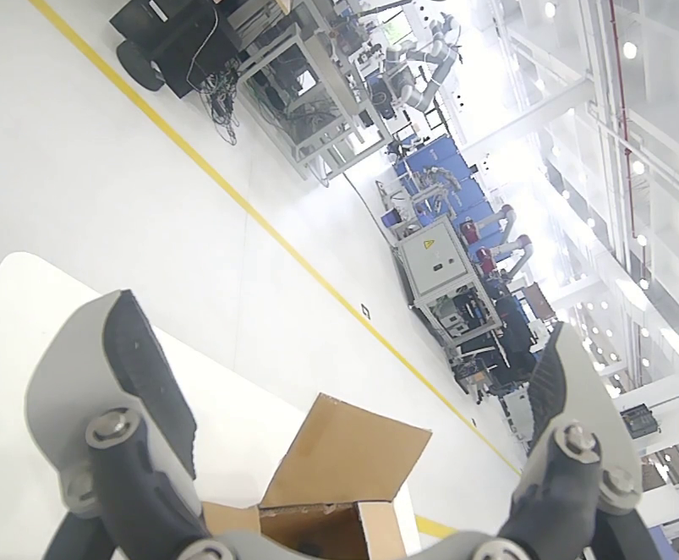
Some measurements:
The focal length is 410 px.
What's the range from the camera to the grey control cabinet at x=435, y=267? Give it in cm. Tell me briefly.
The grey control cabinet at x=435, y=267 has a depth from the camera of 508.9 cm.
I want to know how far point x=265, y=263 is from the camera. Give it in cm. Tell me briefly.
From the lens, point x=265, y=263 is about 234.3 cm away.
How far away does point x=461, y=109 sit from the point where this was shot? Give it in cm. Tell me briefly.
The estimated depth of point x=461, y=109 from the camera is 670.9 cm.
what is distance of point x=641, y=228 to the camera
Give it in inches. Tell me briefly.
Measured from the camera, point x=641, y=228 is 257.0 in away.
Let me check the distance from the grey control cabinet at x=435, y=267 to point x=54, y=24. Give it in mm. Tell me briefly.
As the crow flies, the grey control cabinet at x=435, y=267 to point x=54, y=24 is 4238 mm.
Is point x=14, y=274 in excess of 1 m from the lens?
No
